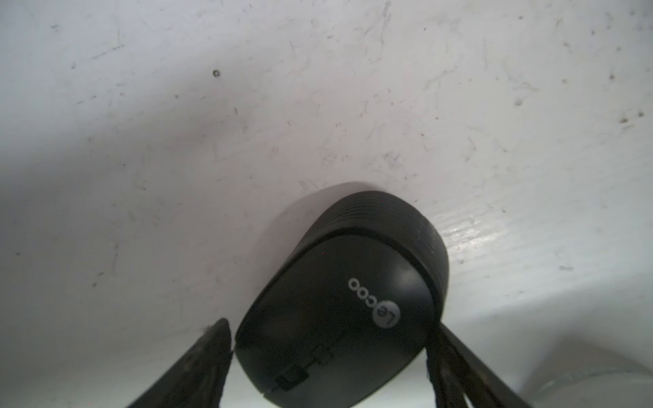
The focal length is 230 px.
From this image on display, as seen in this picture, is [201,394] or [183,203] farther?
[183,203]

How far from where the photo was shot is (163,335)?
0.116m

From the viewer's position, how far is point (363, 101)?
0.100 m

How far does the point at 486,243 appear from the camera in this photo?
0.101 metres

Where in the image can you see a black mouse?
[339,297]

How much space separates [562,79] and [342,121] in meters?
0.091

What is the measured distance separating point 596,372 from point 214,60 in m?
0.211

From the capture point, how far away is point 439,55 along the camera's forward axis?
97 millimetres

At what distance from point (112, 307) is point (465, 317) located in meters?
0.173

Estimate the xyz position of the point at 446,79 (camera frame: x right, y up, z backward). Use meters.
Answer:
(0.052, 0.048, -0.097)

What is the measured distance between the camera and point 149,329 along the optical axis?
0.116m

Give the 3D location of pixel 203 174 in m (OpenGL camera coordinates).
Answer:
(-0.057, 0.011, -0.108)

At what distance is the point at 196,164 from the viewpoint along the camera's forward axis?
108 millimetres

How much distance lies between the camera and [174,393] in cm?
6.2

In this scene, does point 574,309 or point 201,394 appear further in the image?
point 574,309

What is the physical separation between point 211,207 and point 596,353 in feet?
0.607

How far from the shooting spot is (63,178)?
0.371 ft

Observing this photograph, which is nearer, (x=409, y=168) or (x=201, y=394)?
(x=201, y=394)
